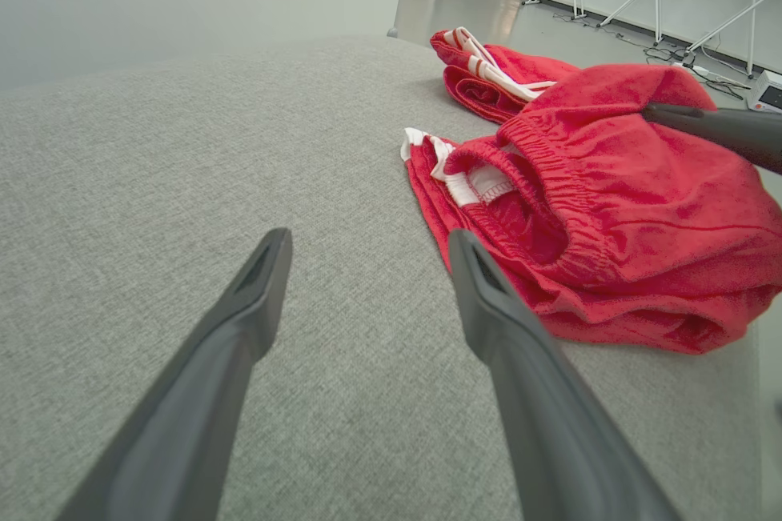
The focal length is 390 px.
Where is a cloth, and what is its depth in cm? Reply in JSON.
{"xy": [623, 215], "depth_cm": 16.0}
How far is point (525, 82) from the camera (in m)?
0.34
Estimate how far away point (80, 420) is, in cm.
10.5
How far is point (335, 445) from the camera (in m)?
0.12
